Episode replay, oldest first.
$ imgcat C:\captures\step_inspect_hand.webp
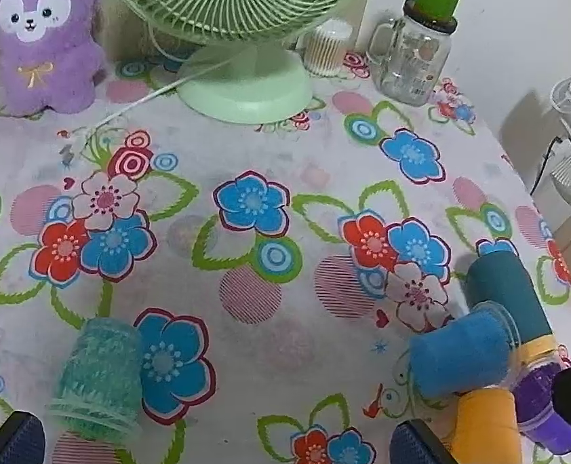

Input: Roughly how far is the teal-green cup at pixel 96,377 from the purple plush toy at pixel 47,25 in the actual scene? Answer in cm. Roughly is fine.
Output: 38 cm
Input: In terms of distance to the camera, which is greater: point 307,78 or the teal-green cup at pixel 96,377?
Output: Point 307,78
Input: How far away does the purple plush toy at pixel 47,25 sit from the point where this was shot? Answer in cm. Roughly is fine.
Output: 37 cm
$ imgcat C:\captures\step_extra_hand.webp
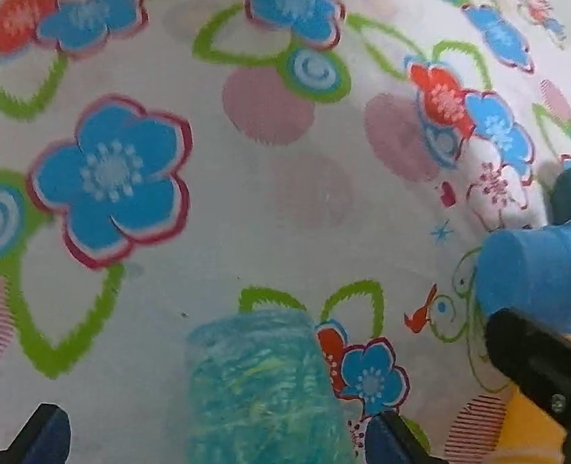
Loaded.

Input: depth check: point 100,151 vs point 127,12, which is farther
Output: Point 127,12
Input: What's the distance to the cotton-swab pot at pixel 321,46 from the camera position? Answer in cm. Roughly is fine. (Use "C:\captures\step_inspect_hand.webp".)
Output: 53 cm
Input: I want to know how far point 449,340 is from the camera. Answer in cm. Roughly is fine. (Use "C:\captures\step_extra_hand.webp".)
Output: 22 cm
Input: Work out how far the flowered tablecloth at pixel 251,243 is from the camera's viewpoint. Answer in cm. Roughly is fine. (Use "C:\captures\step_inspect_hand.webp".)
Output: 39 cm
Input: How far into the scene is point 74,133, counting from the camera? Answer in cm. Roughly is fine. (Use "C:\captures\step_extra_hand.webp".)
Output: 20 cm
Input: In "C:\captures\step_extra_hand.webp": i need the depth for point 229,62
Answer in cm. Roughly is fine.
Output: 24 cm
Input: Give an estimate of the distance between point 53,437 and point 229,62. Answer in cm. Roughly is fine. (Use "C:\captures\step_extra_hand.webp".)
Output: 22 cm
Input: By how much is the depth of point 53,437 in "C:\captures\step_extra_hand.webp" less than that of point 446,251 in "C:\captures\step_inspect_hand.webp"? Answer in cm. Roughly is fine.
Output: 34 cm
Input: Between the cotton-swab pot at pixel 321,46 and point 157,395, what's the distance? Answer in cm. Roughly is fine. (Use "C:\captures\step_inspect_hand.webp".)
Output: 47 cm
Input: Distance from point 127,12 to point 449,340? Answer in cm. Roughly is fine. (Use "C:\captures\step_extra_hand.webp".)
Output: 28 cm
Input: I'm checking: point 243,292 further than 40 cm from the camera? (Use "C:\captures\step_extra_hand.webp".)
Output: No
